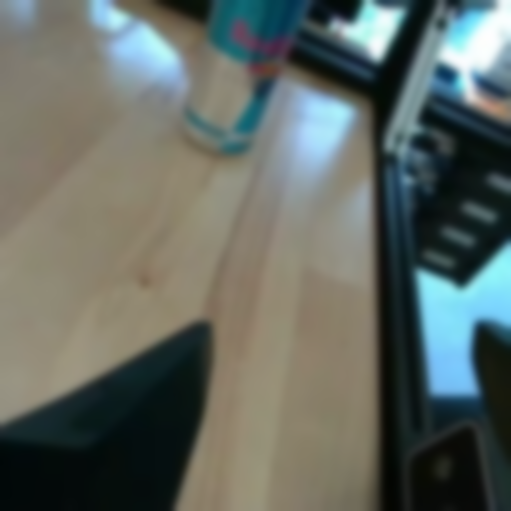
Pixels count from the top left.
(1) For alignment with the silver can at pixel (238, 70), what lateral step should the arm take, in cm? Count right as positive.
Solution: -4.3
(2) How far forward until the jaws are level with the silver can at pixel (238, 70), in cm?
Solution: 18.9
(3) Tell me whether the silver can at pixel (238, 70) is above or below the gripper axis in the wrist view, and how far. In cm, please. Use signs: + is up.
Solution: 6.8
